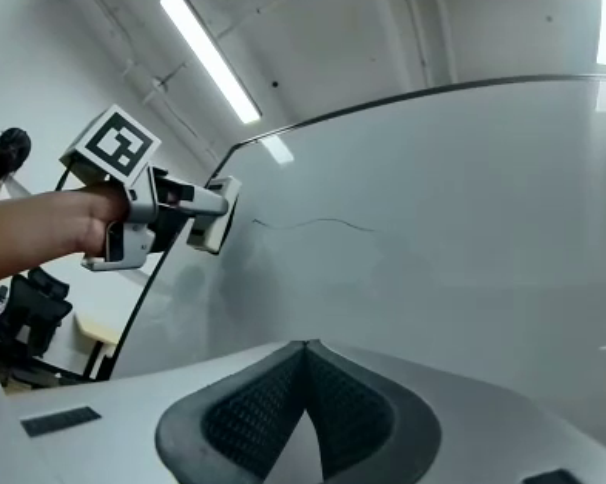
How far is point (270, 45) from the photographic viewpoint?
1787 mm

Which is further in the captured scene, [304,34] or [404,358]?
[304,34]

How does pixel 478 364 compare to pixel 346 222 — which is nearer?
pixel 478 364

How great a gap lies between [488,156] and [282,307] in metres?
0.289

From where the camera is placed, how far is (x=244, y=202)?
0.410 metres

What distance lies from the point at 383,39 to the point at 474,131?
212.0 cm

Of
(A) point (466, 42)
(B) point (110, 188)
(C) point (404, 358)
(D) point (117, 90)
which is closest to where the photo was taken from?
(C) point (404, 358)

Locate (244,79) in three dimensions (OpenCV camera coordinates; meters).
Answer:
(-0.647, -1.722, 2.122)

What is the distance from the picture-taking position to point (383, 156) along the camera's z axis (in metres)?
0.297

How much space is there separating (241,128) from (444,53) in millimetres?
2369

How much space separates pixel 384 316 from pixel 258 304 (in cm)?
14.5

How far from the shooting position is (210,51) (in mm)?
1384

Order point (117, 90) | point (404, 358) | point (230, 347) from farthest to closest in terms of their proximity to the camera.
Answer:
1. point (117, 90)
2. point (230, 347)
3. point (404, 358)

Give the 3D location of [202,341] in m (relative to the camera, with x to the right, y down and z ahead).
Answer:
(-0.128, 0.128, 0.279)

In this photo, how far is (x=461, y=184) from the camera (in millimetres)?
214

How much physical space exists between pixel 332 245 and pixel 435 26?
7.141ft

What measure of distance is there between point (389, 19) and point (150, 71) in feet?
8.614

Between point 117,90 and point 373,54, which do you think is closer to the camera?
point 373,54

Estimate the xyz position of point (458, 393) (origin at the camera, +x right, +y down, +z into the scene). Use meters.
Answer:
(0.105, 0.107, 0.127)

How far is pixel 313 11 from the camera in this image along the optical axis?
4.782ft

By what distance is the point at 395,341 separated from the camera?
17.4 centimetres

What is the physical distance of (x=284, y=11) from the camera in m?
1.492

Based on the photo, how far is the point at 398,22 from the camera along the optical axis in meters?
1.274
